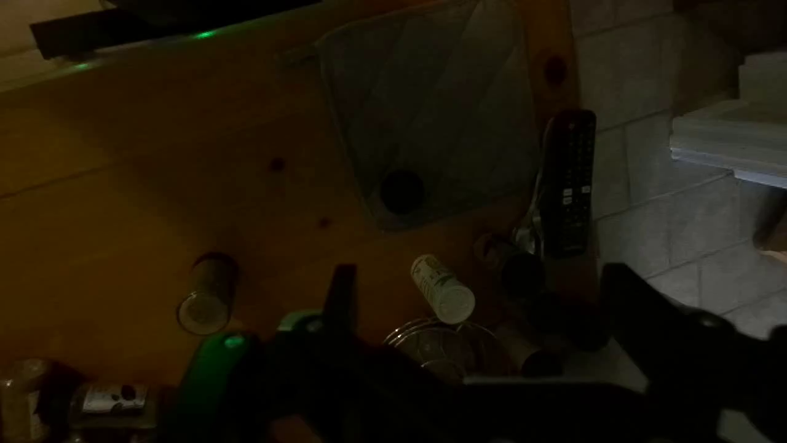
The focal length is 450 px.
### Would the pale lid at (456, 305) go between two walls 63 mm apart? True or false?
True.

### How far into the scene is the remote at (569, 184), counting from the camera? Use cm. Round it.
It's roughly 53 cm from the lens.

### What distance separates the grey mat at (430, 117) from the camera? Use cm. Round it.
That's 47 cm.

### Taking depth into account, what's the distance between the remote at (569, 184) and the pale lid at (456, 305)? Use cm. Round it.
~21 cm

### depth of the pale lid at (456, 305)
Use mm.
About 449 mm from the camera.

